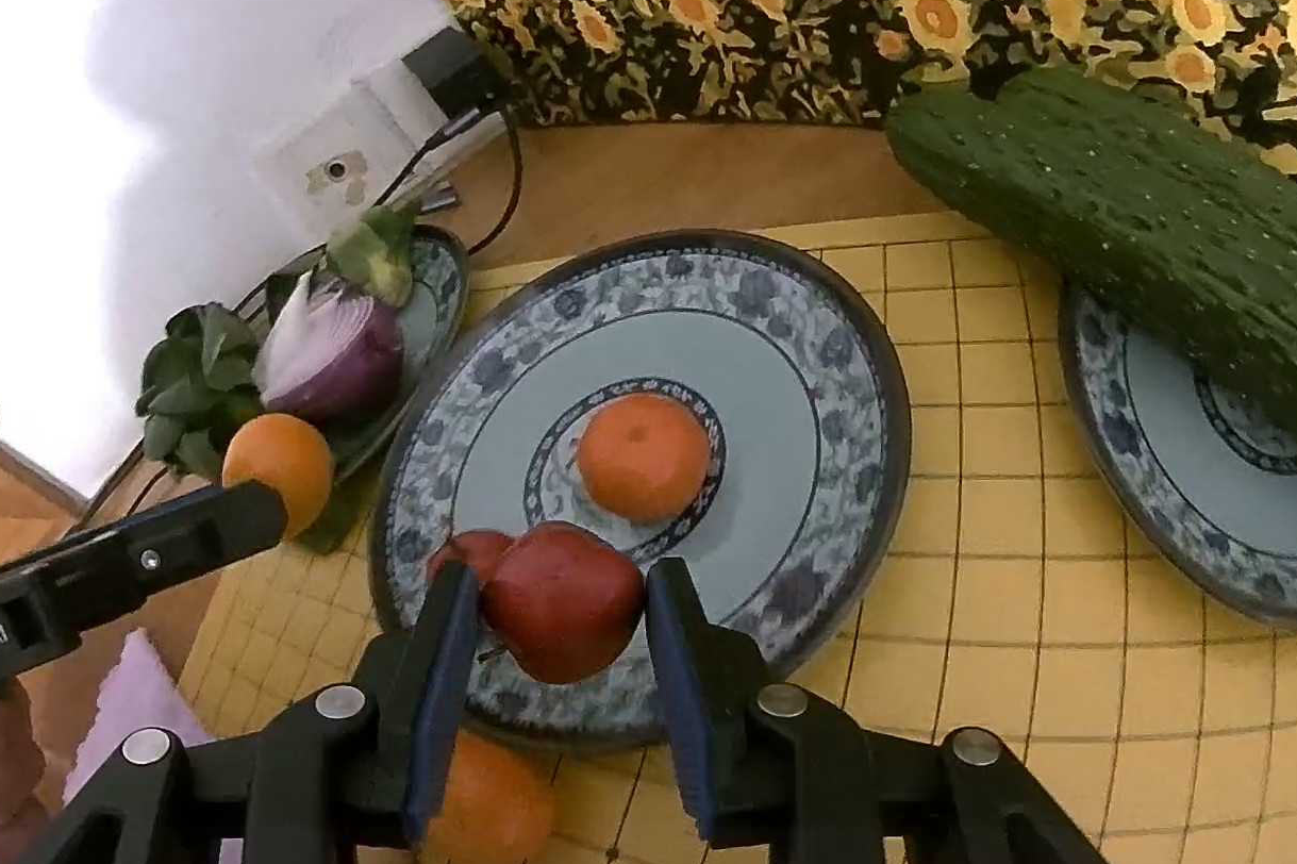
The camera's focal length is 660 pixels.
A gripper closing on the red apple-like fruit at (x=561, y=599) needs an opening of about 0.028 metres.
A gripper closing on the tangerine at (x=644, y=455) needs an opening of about 0.034 metres.
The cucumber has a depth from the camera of 0.114 metres.
